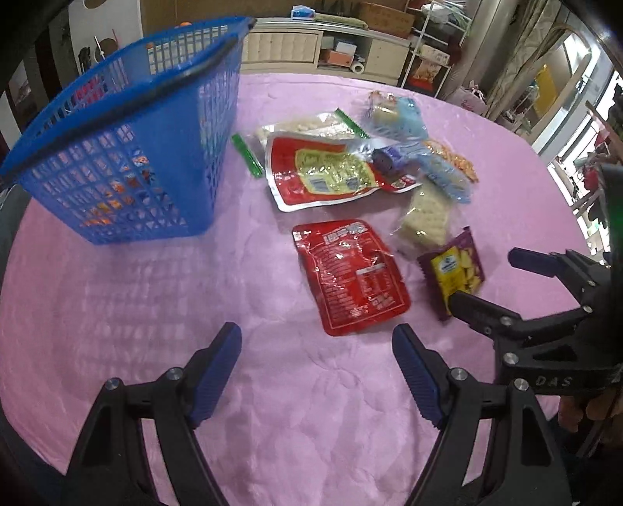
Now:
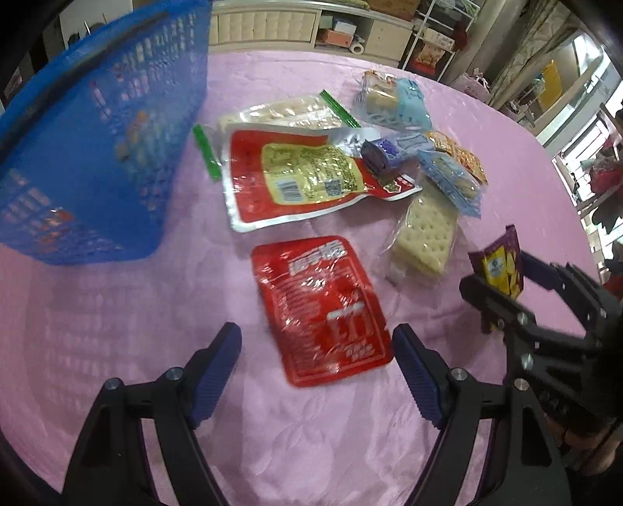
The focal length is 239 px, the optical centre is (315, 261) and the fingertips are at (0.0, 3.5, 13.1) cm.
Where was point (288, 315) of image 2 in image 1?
[325, 273]
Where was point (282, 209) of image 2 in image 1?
[315, 197]
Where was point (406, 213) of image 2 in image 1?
[410, 202]
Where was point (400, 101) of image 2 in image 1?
[401, 116]
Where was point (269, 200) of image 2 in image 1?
[304, 190]
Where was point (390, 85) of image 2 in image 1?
[392, 103]
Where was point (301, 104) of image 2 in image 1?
[321, 120]
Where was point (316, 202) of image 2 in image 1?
[340, 194]
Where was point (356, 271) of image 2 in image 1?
[376, 241]
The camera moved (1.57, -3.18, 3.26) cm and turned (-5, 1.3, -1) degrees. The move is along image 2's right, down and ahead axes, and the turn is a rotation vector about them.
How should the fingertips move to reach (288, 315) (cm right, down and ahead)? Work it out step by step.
In image 1: (325, 273)
Lens distortion: small
Without the rotation = (325, 273) rotated by (5, -1.3, 1) degrees = (320, 252)
Parallax in y = 252 - 315 = -63 px
Pixels from centre = 252 - 261 = -9 px
Depth = (focal length × move down - pixels from centre × move ahead) / parallax = (239 × (-3.18) - (-9) × 3.26) / (-63) = (-760.02 - (-29.34)) / (-63) = -730.68 / (-63) = 11.6 cm
Right of the camera = (x - centre x) × depth / focal length = (288 - 315) × 11.6 / 239 = -1.3 cm
Down from the camera = (y - centre y) × depth / focal length = (315 - 261) × 11.6 / 239 = 2.6 cm
Offset = (right, down, depth) - fingertips = (-1.3, 2.6, 11.6) - (0.0, 3.5, 13.1) = (-1.3, -0.9, -1.5) cm
Between the fingers? maybe
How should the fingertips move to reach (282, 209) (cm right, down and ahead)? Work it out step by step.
In image 1: (315, 197)
Lens distortion: small
Without the rotation = (315, 197) rotated by (5, -1.3, 1) degrees = (311, 174)
Parallax in y = 174 - 209 = -35 px
Pixels from centre = 174 - 261 = -87 px
Depth = (focal length × move down - pixels from centre × move ahead) / parallax = (239 × (-3.18) - (-87) × 3.26) / (-35) = (-760.02 - (-283.62)) / (-35) = -476.4 / (-35) = 13.6 cm
Right of the camera = (x - centre x) × depth / focal length = (282 - 315) × 13.6 / 239 = -1.9 cm
Down from the camera = (y - centre y) × depth / focal length = (209 - 261) × 13.6 / 239 = -3.0 cm
Offset = (right, down, depth) - fingertips = (-1.9, -3.0, 13.6) - (0.0, 3.5, 13.1) = (-1.9, -6.5, 0.5) cm
Between the fingers? no
